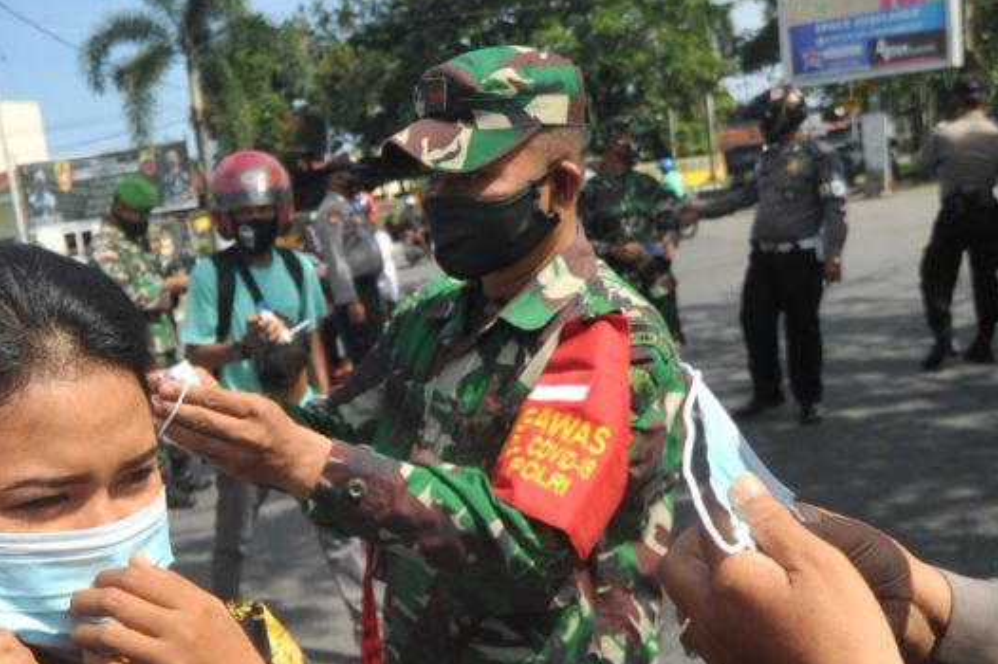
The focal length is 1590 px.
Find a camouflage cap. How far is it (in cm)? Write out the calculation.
Position in the image: (486, 109)
Edges: (382, 154), (577, 69)
Apparent size = √((577 − 382)² + (154 − 69)²) = 213 px
Physical size ≈ 22.2 cm
Depth = focal length × physical size ÷ apparent size = 1590 × 22.2 ÷ 213 = 165.7 cm
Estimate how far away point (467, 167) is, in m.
1.625
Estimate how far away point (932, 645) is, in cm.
109.1
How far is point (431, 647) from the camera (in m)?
1.665
